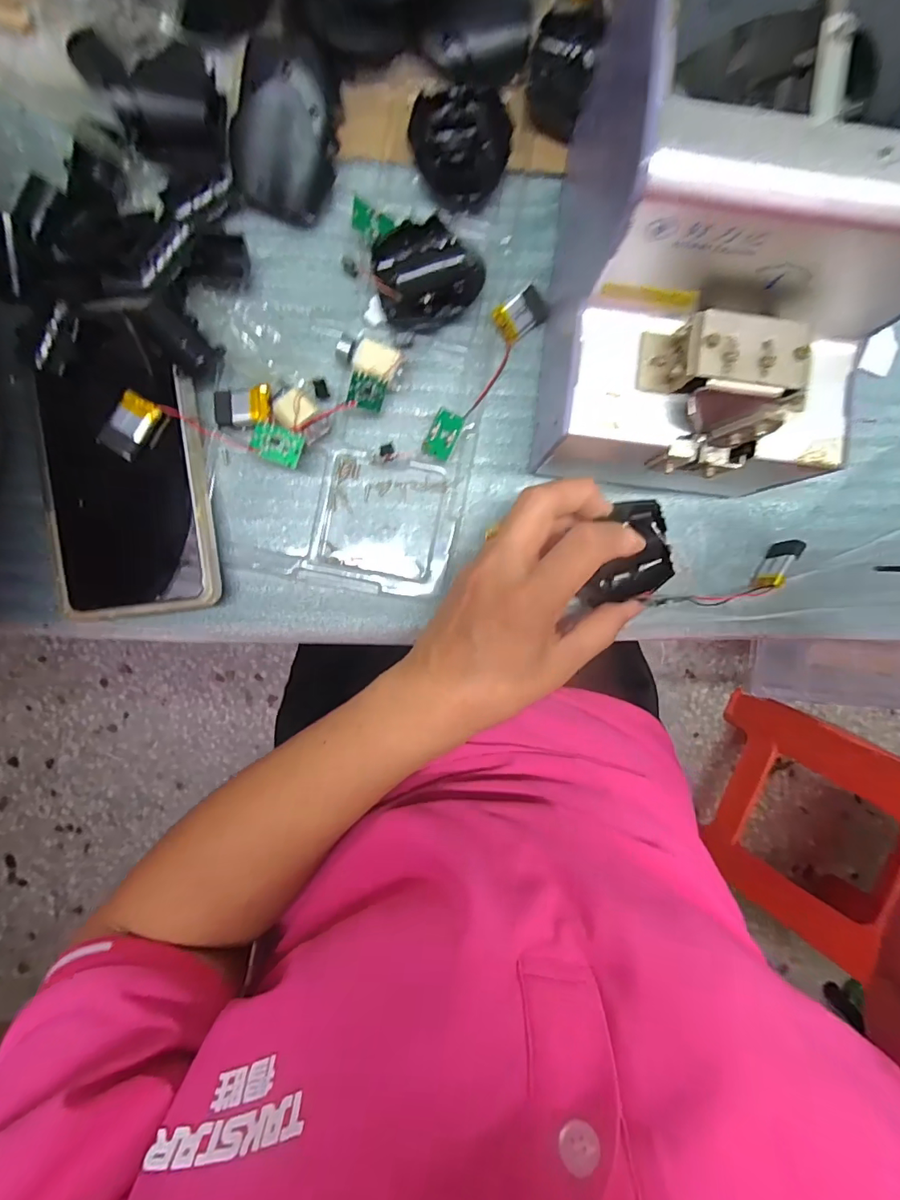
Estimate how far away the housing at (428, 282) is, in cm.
27.0
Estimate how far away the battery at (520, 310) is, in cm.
28.2
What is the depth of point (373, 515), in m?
0.278
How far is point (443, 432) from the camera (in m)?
0.278
